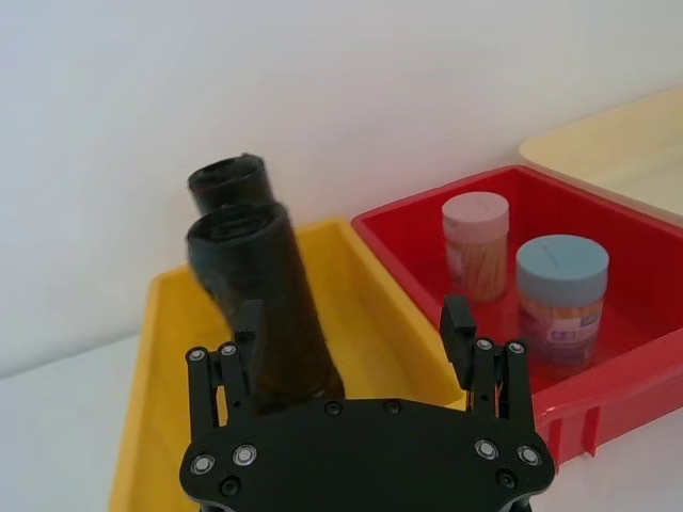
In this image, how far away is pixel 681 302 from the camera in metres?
0.274

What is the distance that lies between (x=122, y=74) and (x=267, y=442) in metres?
0.305

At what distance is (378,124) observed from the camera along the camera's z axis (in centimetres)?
39.8

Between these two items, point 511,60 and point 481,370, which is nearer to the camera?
point 481,370

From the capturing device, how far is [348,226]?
0.370 meters

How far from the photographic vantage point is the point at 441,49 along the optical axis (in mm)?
388

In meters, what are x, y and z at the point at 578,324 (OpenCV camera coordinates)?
(0.138, 0.039, 0.241)

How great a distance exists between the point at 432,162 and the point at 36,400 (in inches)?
17.22

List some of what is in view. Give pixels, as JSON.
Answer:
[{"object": "garbage bag", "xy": [272, 309]}]

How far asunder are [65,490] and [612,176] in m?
0.609

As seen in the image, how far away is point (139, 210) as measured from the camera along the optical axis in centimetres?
36.6

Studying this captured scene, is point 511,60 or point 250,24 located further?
point 511,60

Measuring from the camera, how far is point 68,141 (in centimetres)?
32.1

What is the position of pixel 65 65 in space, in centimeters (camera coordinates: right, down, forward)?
(-19.6, -13.7, 29.6)

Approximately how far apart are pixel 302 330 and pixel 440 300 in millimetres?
187

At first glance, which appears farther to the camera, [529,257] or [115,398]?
[115,398]

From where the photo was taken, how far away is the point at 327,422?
118 mm

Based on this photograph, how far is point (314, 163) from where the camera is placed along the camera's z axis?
15.43 inches
